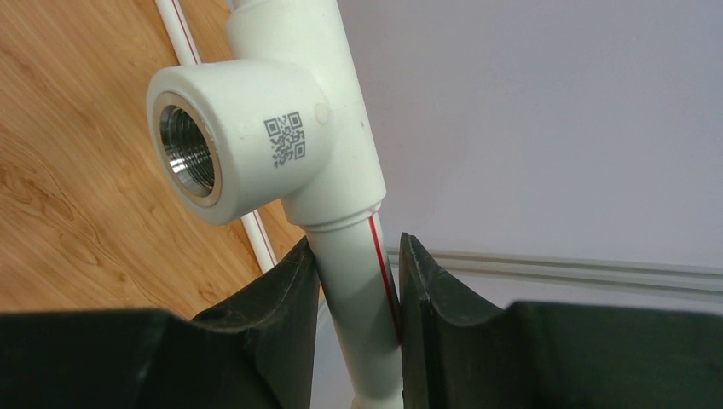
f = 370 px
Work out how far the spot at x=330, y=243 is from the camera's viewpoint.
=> 11.7cm
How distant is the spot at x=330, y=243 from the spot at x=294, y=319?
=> 3.2cm
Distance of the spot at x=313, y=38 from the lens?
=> 10.1cm
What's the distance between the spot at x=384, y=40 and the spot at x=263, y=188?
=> 43.8cm
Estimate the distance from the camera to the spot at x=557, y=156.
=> 46.1cm
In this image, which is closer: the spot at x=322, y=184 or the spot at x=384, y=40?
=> the spot at x=322, y=184
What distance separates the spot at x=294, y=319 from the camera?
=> 9.1cm
